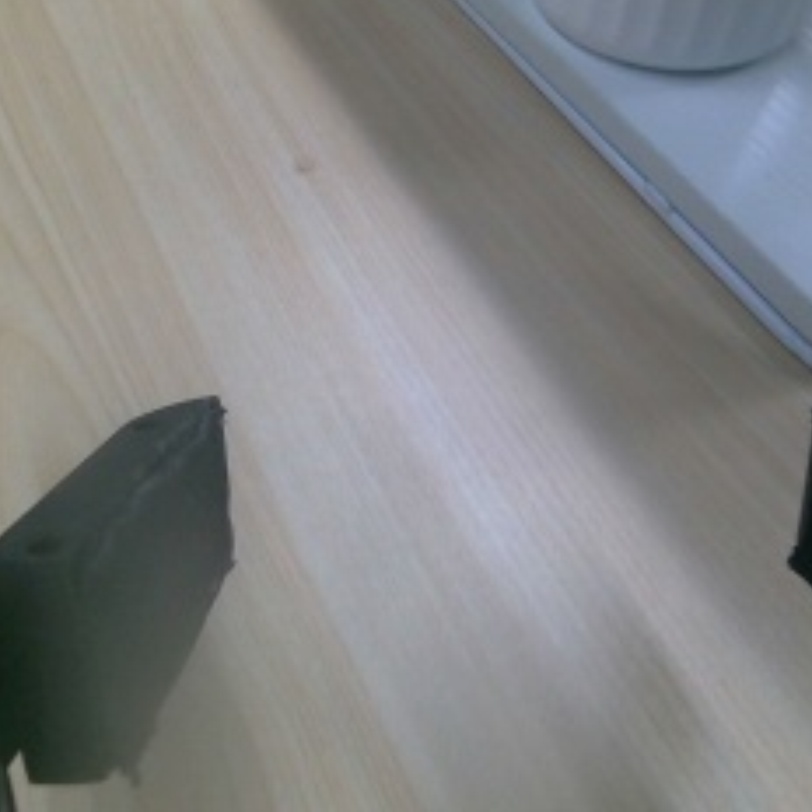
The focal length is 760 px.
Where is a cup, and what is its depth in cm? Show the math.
Pixel: (663, 19)
Edge pixels: (551, 21), (803, 21)
Apparent size = 803 - 551 = 252 px
Physical size ≈ 6.3 cm
Depth = focal length · physical size / apparent size = 760 · 6.3 / 252 = 19.0 cm
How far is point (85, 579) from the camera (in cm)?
6.4
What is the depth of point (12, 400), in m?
0.160
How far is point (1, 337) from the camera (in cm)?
16.8
